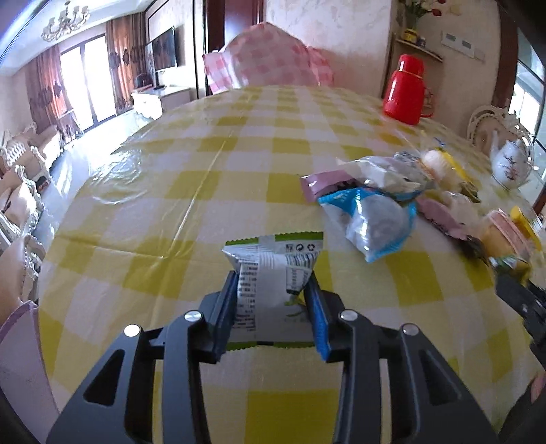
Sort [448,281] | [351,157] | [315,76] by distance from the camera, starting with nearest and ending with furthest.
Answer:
[448,281] < [351,157] < [315,76]

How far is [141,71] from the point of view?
2.981m

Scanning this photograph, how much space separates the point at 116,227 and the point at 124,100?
16.906 feet

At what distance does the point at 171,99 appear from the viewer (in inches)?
89.22

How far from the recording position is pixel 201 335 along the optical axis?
0.224 feet

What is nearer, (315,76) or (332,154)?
(332,154)

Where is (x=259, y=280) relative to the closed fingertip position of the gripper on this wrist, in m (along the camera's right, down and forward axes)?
(-0.006, -0.009, -0.032)

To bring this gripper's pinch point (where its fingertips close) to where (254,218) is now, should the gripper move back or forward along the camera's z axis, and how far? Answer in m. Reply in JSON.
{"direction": "forward", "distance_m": 0.064}

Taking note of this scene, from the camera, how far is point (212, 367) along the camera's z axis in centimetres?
10.5

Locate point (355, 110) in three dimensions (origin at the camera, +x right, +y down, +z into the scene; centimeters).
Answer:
(24.4, -33.6, 51.6)

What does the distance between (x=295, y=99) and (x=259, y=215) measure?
19.73 inches

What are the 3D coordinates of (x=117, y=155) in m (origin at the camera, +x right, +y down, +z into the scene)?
(-0.284, -0.128, 0.293)

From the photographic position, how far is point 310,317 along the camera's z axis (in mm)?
88

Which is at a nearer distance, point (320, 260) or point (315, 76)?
point (320, 260)

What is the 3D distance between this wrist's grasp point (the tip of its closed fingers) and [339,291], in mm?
55

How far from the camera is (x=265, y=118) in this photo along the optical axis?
396mm

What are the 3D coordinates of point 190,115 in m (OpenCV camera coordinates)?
(-0.192, -0.258, 0.419)

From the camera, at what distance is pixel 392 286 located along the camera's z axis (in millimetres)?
149

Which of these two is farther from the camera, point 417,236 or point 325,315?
point 417,236

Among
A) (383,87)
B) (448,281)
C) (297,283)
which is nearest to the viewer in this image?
(297,283)

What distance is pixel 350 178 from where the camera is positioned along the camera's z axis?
19.8cm

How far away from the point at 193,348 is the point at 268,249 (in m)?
0.063

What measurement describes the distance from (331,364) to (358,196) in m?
0.135

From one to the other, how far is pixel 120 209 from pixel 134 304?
0.128 meters

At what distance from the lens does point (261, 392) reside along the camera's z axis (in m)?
0.096

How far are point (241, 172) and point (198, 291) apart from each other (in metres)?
0.156

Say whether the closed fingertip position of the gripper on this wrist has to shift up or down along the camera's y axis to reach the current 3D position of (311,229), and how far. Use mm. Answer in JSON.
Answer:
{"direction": "up", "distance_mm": 32}
